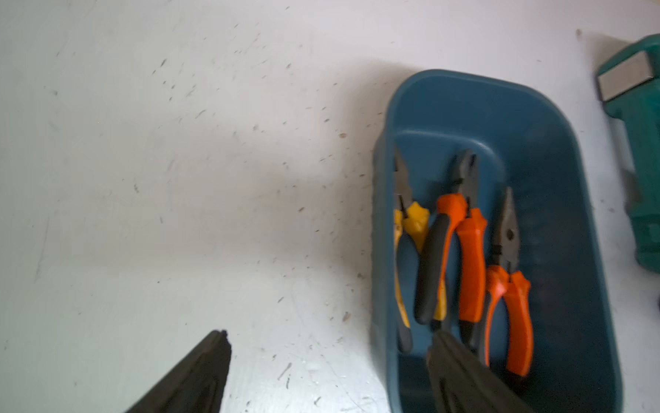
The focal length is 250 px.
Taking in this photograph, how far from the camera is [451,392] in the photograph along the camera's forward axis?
0.263ft

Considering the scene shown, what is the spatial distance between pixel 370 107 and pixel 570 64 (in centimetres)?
28.0

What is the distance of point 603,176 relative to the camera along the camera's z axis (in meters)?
0.281

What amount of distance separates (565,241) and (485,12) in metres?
0.266

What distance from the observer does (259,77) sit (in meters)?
0.229

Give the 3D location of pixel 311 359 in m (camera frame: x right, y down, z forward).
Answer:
(-0.014, 0.110, 0.192)

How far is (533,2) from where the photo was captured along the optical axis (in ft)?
1.038

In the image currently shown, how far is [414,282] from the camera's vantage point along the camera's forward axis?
215 millimetres

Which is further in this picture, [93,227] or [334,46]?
[334,46]

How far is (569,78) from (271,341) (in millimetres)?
434

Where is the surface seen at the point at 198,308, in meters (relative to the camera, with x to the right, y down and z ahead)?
(-0.098, 0.071, 0.185)

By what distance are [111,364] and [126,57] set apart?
22.8cm

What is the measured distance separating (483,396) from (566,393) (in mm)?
205

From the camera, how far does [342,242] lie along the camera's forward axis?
0.212 m

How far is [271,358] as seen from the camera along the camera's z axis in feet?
0.616

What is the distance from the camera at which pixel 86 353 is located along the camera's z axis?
0.557ft

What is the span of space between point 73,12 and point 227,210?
0.212 meters

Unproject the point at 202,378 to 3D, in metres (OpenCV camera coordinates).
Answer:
(-0.039, 0.049, 0.077)

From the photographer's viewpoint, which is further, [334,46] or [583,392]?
[334,46]

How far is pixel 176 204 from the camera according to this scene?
19.6cm

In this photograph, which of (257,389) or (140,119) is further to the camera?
(140,119)

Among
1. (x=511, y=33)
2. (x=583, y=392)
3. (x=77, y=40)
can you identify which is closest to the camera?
(x=583, y=392)

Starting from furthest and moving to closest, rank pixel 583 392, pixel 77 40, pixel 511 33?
pixel 511 33 → pixel 77 40 → pixel 583 392
